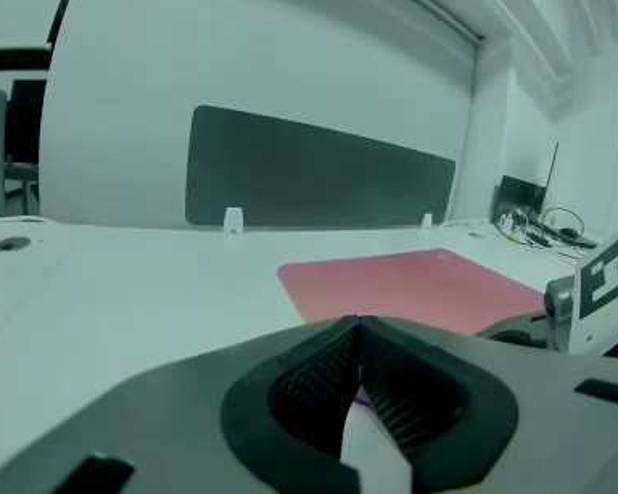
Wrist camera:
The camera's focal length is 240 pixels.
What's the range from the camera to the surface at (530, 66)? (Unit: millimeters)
I'd say 831 mm.

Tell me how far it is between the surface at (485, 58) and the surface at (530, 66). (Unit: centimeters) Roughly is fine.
Best guess: 41 cm.

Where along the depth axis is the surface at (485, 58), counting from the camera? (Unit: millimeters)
Close to 831 mm.

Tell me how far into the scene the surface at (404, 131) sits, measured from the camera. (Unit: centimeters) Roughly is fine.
It's roughly 89 cm from the lens.

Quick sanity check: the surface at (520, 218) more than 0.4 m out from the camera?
yes

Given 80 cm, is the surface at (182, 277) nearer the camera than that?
yes

